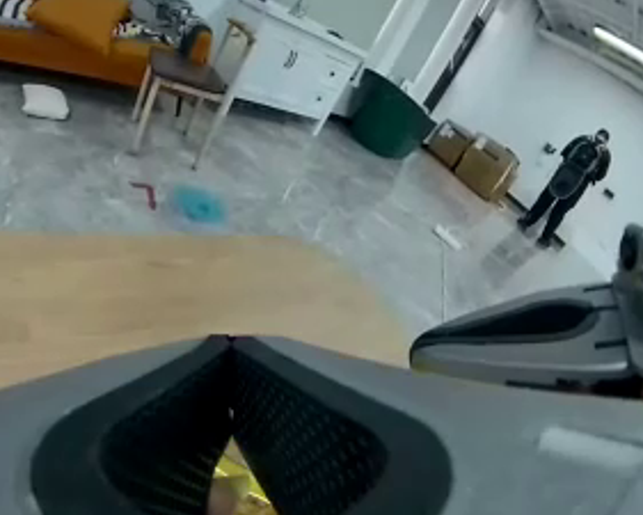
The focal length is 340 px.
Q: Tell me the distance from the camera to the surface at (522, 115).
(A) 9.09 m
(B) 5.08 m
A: B
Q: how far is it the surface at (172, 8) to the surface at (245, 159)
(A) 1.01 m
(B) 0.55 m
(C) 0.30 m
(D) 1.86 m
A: A
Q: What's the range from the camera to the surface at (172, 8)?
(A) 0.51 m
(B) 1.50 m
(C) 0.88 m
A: B
